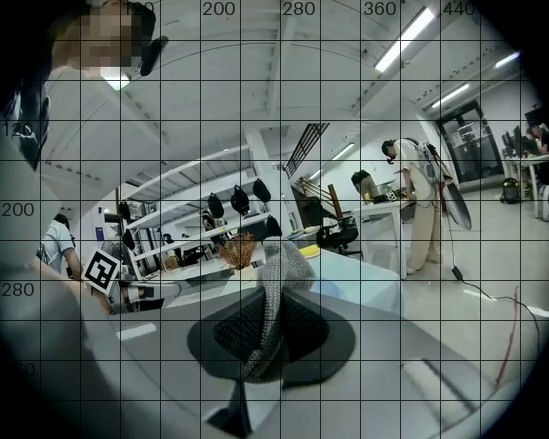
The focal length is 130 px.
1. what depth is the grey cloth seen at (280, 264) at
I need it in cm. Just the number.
10.8
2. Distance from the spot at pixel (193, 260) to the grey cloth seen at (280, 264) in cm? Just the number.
311.2
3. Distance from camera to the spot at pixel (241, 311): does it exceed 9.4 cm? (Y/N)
N.
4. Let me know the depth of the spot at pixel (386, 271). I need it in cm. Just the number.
33.2
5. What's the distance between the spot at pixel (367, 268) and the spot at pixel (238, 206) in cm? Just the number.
120.7
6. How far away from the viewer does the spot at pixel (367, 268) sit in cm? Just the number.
40.7
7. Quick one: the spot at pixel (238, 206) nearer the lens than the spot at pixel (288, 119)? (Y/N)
Y.
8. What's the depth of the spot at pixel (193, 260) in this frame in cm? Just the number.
251.8
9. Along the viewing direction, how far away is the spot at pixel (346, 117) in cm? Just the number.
234.0
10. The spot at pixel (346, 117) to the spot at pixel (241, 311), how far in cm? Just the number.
381.2
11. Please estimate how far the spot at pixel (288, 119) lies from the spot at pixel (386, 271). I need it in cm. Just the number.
278.2
